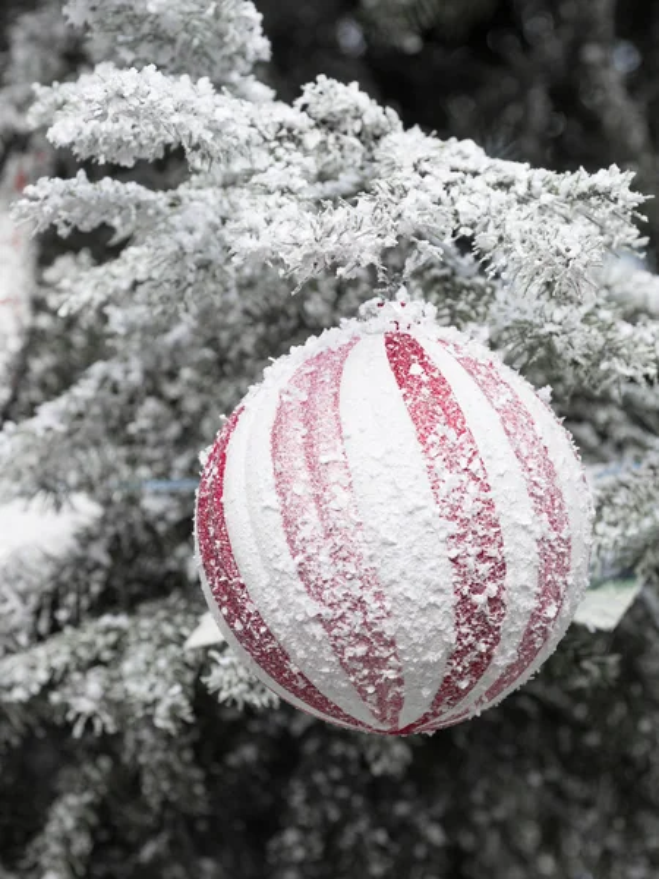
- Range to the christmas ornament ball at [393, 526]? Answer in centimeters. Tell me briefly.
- The christmas ornament ball at [393, 526] appears at a camera distance of 36.9 cm.
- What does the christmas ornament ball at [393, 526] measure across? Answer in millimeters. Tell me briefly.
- Edge to edge, the christmas ornament ball at [393, 526] spans 98 mm.
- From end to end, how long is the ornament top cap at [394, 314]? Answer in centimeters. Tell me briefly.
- The real-world length of the ornament top cap at [394, 314] comes to approximately 2.0 cm.
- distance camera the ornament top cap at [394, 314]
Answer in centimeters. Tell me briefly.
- The estimated depth of the ornament top cap at [394, 314] from the camera is 40.4 cm.
